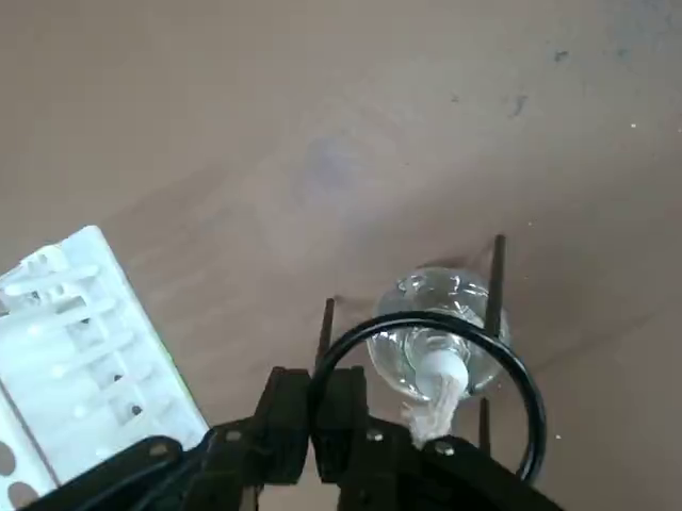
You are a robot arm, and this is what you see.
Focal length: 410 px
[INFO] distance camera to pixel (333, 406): 12 centimetres
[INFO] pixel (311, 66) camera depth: 26 centimetres
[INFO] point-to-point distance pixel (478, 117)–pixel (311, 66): 11 centimetres
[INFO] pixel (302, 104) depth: 26 centimetres
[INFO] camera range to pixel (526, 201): 25 centimetres
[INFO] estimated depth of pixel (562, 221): 25 centimetres
